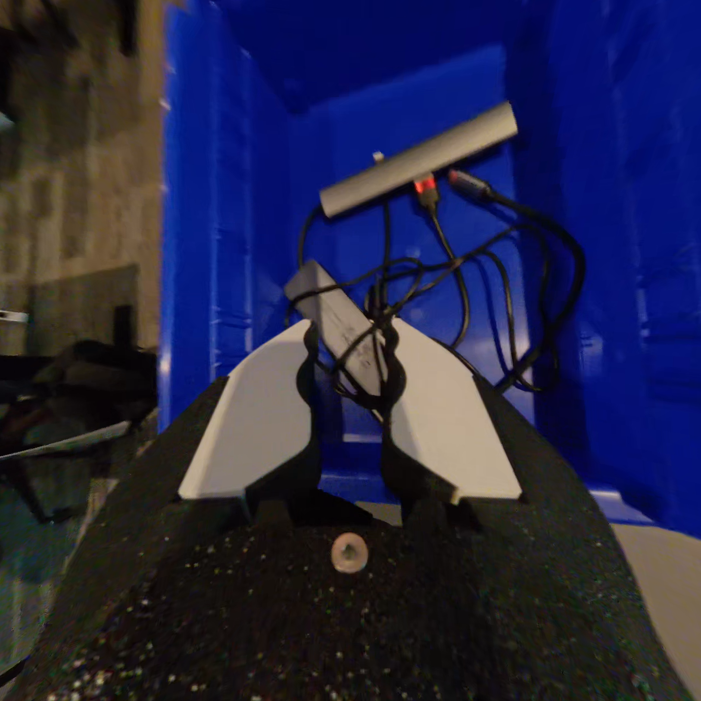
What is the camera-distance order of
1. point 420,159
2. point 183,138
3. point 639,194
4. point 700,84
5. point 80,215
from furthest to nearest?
point 80,215, point 420,159, point 183,138, point 639,194, point 700,84

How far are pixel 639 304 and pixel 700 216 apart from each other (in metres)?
0.037

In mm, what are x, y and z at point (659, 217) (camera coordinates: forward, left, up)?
(113, -118, 51)

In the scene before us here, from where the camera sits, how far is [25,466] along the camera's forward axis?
1.552 meters

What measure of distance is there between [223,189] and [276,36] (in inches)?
4.36

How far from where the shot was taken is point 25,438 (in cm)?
134.5

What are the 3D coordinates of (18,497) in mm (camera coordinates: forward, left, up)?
(1553, 1693, -743)

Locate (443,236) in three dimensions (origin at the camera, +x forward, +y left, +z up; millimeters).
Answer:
(195, -61, 75)

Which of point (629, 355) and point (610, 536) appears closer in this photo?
point (610, 536)

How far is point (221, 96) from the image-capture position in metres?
0.177

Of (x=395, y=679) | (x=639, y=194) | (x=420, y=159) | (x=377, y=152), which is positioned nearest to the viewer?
(x=395, y=679)

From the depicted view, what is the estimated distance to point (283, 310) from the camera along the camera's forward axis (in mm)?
220

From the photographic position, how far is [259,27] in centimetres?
18.6

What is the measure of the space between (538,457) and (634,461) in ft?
0.342

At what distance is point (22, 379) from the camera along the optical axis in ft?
3.409

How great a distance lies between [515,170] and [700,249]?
12.0cm

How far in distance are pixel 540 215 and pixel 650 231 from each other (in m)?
0.059

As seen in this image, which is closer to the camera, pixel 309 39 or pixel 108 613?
pixel 108 613

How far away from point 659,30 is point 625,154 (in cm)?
3.9

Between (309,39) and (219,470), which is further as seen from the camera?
(309,39)

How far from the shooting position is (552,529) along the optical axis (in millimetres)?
58

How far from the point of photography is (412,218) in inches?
8.22

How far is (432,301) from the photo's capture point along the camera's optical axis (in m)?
0.201
